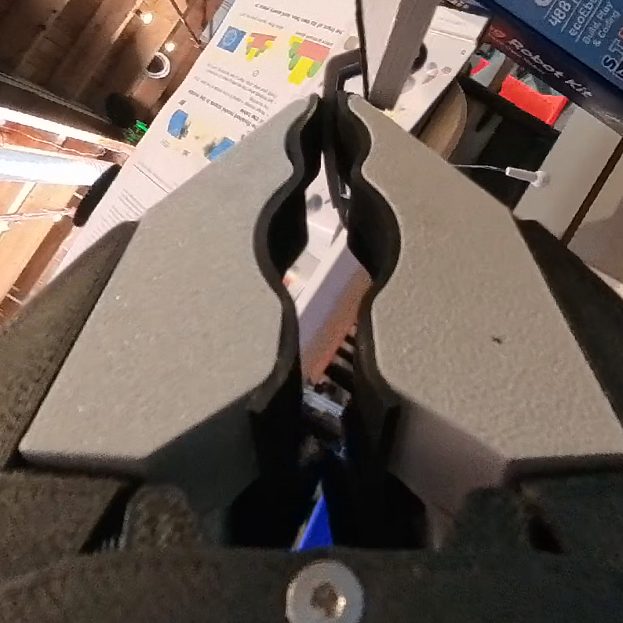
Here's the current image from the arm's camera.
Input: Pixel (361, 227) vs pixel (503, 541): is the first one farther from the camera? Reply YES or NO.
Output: YES
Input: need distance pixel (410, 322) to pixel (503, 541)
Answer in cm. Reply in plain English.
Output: 2.7 centimeters
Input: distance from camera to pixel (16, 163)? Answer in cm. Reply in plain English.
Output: About 415.3 centimeters from the camera.
